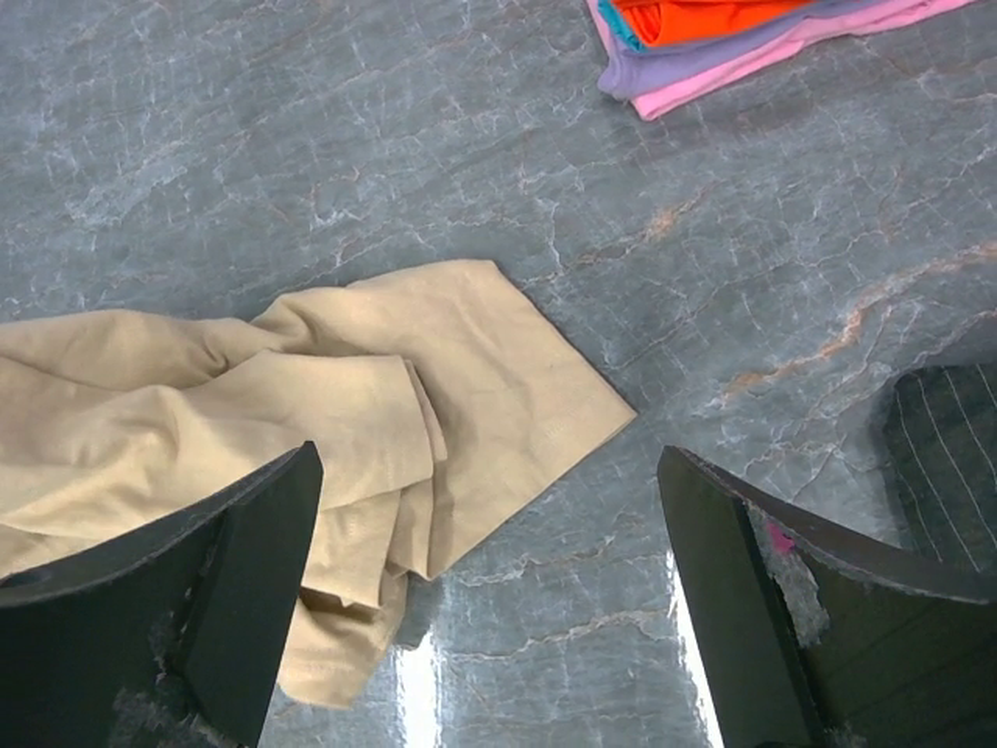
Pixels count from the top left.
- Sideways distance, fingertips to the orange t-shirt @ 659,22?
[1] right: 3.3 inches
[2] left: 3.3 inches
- 1
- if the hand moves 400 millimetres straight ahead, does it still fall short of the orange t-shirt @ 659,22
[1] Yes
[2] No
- 2
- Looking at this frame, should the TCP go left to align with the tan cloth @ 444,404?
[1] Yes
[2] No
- 1
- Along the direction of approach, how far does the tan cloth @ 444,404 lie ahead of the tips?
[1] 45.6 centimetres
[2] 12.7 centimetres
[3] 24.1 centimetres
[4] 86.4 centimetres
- 2
